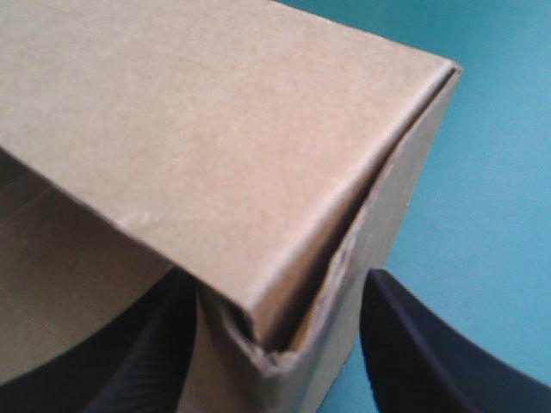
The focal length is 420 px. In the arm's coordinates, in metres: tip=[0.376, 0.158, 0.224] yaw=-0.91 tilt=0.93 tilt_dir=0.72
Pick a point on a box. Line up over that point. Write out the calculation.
Box: at (215, 130)
Going straight down, the gripper lands at: (279, 298)
Offset right in the picture ≈ -0.013 m
Offset up in the picture ≈ 0.027 m
Picture right, in the arm's axes = (cos(yaw), sin(yaw)) = (cos(-0.91), sin(-0.91)) = (0.614, -0.790)
Picture up, in the arm's axes = (-sin(yaw), cos(yaw)) = (0.790, 0.614)
Move = offset right · picture right + offset up · picture up = -0.013 · (0.614, -0.790) + 0.027 · (0.790, 0.614) = (0.013, 0.027) m
New position = tip + move = (0.376, 0.158) + (0.013, 0.027) = (0.389, 0.185) m
Distance to move = √(0.013² + 0.027²) = 0.030 m
Lined up before the move (within 0.02 m)? 0.030 ≥ 0.02, so no
